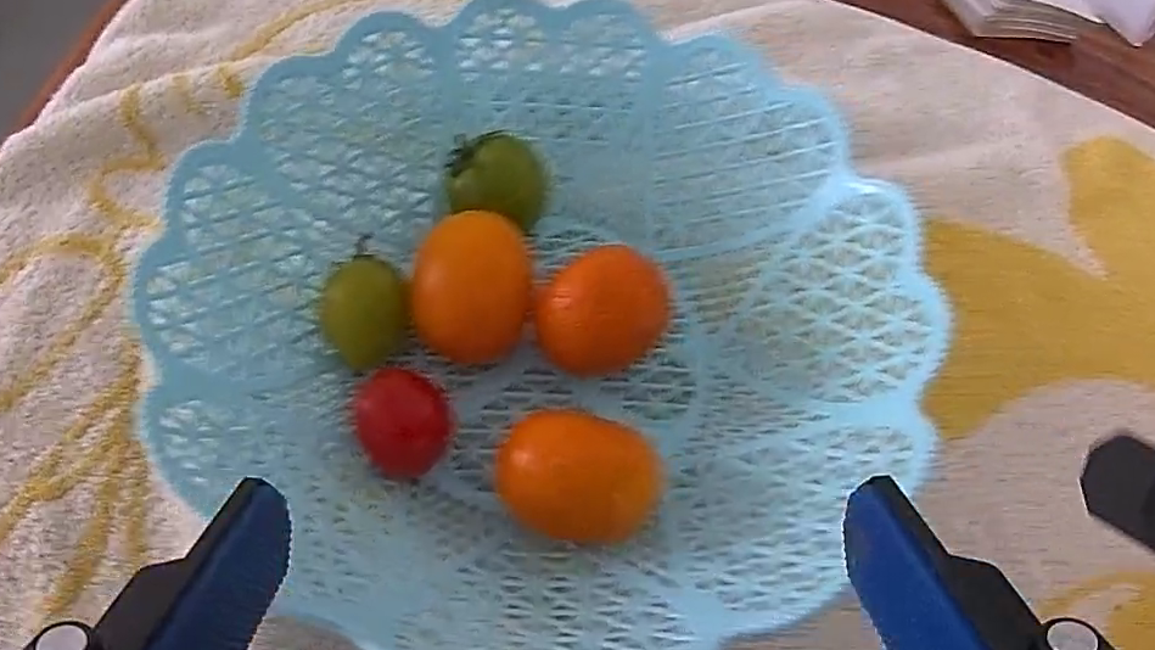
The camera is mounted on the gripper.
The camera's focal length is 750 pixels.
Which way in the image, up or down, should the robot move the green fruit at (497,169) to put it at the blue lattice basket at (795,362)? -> down
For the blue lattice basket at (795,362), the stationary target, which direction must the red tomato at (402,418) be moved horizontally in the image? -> right
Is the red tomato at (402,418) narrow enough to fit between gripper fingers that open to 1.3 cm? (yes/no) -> No.
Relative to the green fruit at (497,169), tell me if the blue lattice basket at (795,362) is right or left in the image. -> right
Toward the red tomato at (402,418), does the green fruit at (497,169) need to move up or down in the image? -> down
